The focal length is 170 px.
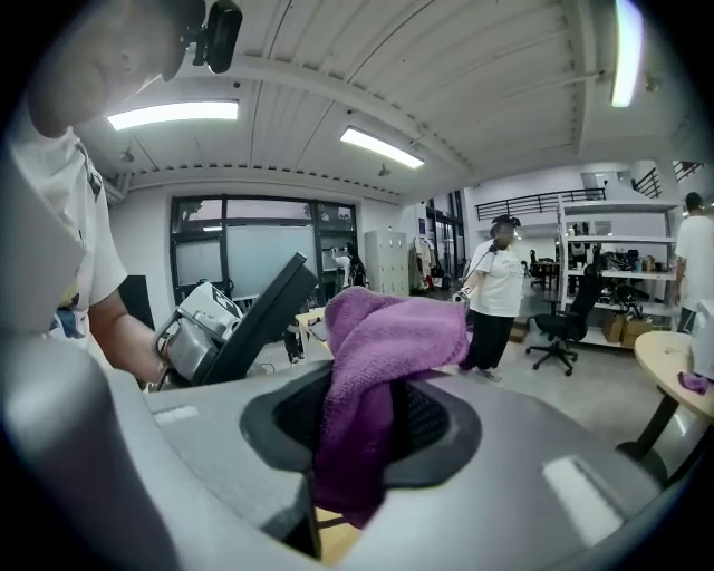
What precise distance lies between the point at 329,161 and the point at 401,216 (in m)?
2.34

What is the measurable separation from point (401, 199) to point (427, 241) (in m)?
1.31

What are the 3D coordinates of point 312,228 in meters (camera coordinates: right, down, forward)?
(-0.954, -1.112, 3.155)

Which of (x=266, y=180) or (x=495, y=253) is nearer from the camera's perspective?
(x=495, y=253)

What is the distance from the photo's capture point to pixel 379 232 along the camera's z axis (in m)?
3.11

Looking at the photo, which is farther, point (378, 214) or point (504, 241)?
point (378, 214)

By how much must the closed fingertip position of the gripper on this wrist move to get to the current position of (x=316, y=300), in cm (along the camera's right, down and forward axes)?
(-89.0, 26.8, 316.5)

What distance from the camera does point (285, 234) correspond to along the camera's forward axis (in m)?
2.87

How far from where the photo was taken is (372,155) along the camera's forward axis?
2.21 m

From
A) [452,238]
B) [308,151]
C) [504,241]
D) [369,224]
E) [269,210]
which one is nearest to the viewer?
[504,241]

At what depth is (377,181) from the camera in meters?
3.09

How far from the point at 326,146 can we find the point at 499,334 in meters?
2.99

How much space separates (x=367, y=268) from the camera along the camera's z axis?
135.38 inches

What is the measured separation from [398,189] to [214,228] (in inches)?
146.14

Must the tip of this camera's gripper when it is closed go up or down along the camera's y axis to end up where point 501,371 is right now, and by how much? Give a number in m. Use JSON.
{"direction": "down", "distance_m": 0.876}

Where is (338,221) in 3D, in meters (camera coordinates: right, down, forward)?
(-0.485, -1.342, 3.434)

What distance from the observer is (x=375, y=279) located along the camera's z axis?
10.731 feet

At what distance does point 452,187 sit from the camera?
281.4 centimetres

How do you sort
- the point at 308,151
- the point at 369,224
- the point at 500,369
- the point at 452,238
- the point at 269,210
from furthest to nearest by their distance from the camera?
the point at 452,238 > the point at 369,224 > the point at 269,210 > the point at 308,151 > the point at 500,369

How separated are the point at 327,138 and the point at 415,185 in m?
2.25

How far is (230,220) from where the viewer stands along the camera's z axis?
231.4 centimetres

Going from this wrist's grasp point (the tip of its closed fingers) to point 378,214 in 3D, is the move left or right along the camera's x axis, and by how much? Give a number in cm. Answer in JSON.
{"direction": "right", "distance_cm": 40.0}

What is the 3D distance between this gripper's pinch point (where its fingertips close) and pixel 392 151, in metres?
2.24

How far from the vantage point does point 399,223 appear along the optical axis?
4.04 meters

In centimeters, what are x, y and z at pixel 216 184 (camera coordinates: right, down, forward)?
(-223.6, -154.9, 190.6)

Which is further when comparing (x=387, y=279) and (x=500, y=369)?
(x=387, y=279)

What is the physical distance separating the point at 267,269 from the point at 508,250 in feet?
10.77
